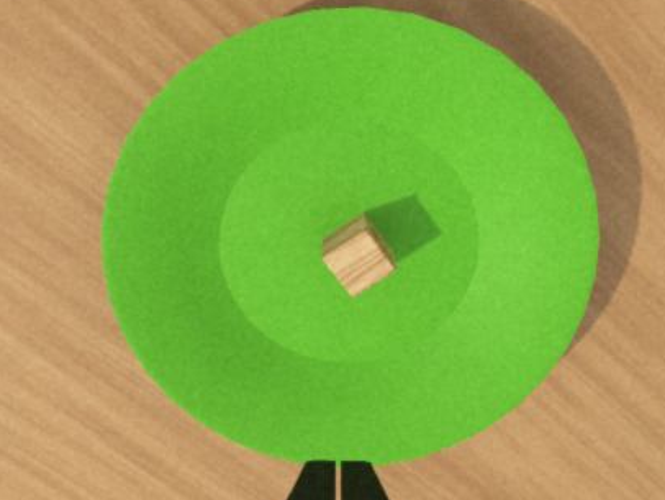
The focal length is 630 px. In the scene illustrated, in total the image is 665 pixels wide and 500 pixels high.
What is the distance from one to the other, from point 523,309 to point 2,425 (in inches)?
8.96

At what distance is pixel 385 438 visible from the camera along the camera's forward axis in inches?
10.29

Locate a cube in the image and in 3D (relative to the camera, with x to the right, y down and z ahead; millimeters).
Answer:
(357,254), at (9, 2, 225)

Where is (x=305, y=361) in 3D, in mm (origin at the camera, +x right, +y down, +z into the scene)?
(-11, 46, 263)

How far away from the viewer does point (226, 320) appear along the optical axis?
25.4 centimetres

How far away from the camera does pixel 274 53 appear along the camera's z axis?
20.4 cm

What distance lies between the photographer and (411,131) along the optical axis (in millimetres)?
228

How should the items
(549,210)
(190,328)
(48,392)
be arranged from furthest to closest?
(48,392)
(190,328)
(549,210)

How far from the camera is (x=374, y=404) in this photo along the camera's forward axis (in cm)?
26.3

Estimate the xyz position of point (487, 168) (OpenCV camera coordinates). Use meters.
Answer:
(0.056, -0.030, 0.229)

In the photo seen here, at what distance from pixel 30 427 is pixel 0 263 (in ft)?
0.257

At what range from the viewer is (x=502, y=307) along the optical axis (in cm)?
24.8

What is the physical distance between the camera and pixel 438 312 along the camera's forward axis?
0.256 meters

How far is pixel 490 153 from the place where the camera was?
22.5 centimetres

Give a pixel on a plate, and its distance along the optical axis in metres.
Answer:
(303, 171), 0.233 metres

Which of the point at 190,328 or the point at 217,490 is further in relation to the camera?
the point at 217,490

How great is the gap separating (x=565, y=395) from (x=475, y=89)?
0.144 m

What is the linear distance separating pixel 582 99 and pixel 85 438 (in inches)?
9.80
